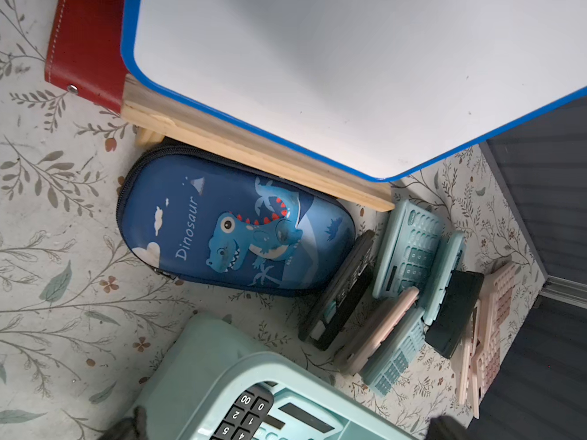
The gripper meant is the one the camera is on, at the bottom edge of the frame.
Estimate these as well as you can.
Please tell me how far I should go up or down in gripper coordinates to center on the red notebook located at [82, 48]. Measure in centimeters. You'd move 11.8 centimeters up.
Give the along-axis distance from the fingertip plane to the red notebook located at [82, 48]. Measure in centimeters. 17.6 centimeters more.
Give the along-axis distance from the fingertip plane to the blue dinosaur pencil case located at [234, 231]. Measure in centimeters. 18.1 centimeters more.
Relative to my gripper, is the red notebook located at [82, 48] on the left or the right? Pretty sure it's left.
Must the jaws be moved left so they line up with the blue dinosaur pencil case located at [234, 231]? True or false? True.
